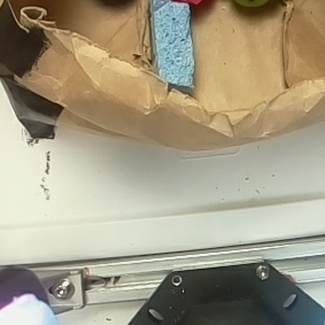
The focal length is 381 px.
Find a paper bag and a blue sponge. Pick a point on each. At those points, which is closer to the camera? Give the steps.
Paper bag: pixel (174, 113), depth ~ 15.9 cm
Blue sponge: pixel (171, 39), depth ~ 26.8 cm
Depths: 15.9 < 26.8
Closer: paper bag
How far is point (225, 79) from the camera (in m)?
0.289
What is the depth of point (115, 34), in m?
0.289
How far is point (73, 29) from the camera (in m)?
0.290
